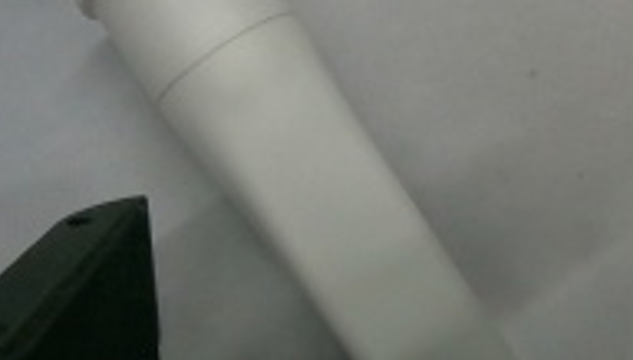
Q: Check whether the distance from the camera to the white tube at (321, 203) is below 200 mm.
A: yes
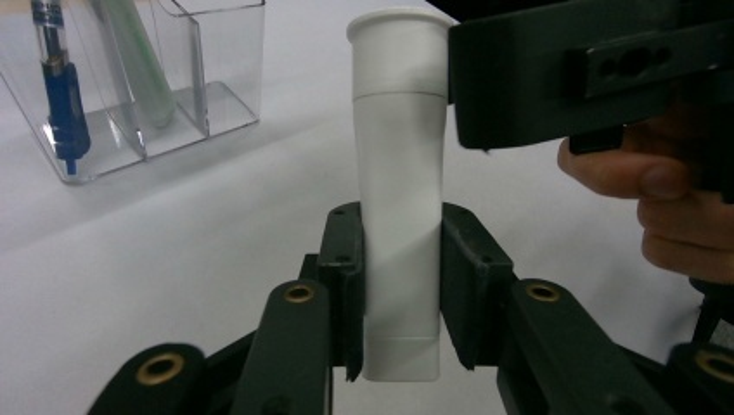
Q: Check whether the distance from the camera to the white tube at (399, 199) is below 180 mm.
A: yes
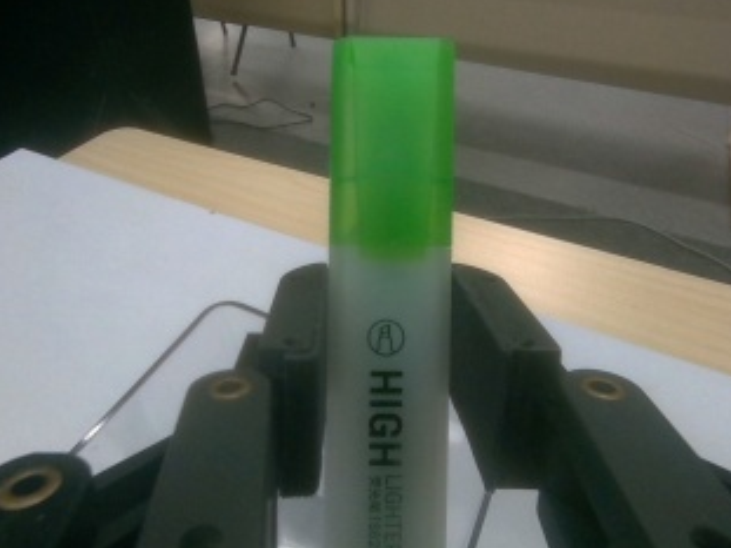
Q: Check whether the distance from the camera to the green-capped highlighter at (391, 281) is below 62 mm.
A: no
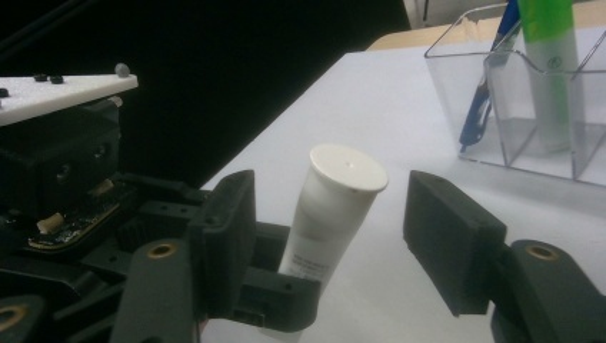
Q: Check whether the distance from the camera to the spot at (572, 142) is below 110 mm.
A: no
